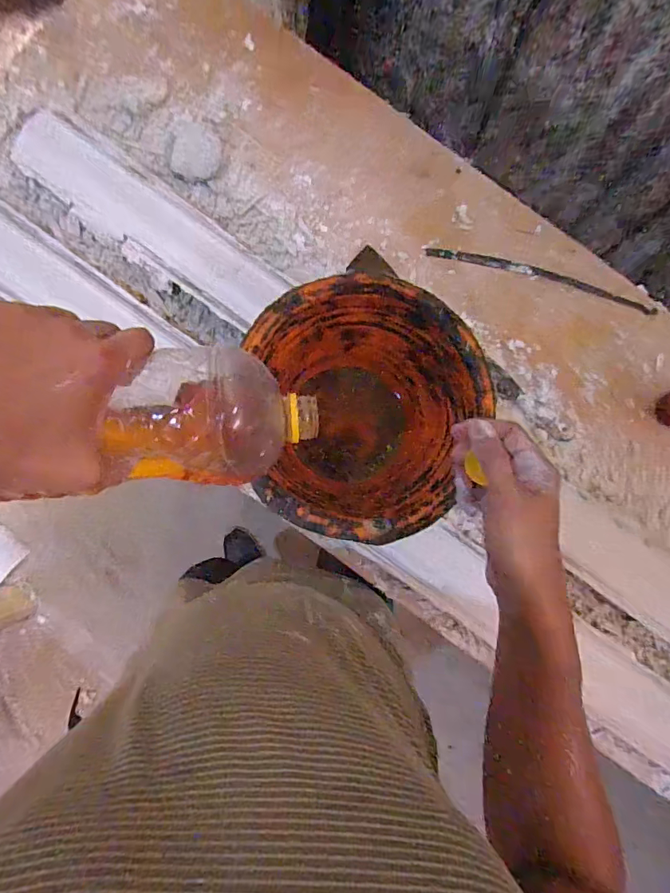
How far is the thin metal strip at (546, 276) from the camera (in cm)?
68.8
